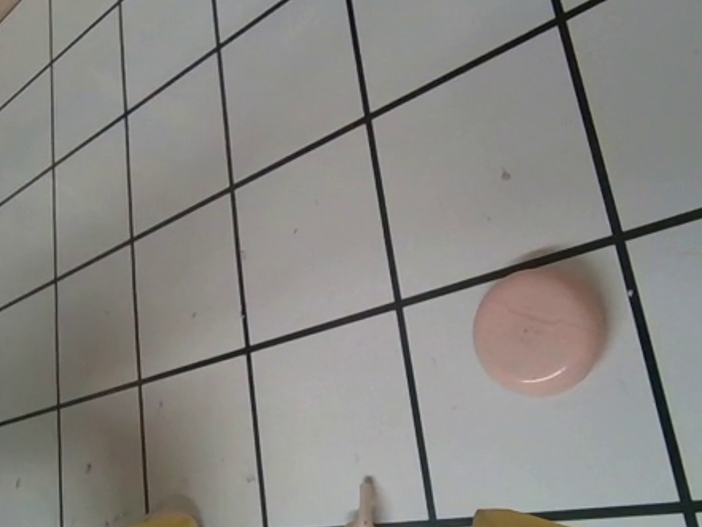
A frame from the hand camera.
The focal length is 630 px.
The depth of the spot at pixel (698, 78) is 244 millimeters.
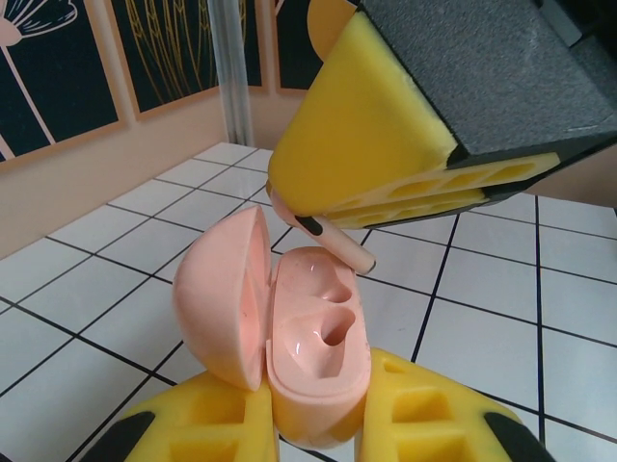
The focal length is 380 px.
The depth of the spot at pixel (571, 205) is 552 millimeters.
